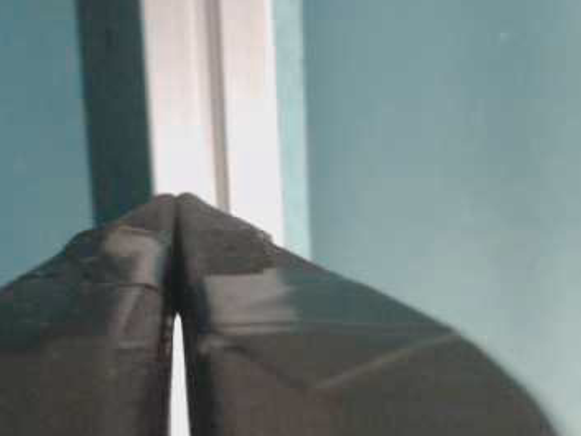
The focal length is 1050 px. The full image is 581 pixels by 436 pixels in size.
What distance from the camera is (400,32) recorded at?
29.9cm

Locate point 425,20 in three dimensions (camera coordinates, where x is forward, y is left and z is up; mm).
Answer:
(298, -38, 56)

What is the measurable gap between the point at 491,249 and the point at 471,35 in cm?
6.3

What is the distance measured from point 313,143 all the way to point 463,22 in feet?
0.177

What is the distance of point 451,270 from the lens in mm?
317

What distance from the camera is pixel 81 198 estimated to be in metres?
0.304

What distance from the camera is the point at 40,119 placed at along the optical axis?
0.298m

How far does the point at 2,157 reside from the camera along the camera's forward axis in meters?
0.299

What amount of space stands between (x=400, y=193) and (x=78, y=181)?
94mm

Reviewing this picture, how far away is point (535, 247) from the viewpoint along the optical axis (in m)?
0.317

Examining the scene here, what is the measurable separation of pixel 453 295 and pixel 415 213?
28mm

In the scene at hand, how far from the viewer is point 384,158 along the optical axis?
0.308 metres

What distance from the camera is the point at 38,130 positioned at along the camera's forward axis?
29.8 centimetres

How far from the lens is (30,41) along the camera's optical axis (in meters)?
0.292

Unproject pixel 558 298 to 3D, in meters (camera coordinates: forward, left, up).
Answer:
(0.321, -0.079, -0.024)

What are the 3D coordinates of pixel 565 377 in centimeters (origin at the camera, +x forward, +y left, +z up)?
(32.7, -8.2, -4.8)

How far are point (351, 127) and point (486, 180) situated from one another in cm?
4.2

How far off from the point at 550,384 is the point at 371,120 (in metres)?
0.098
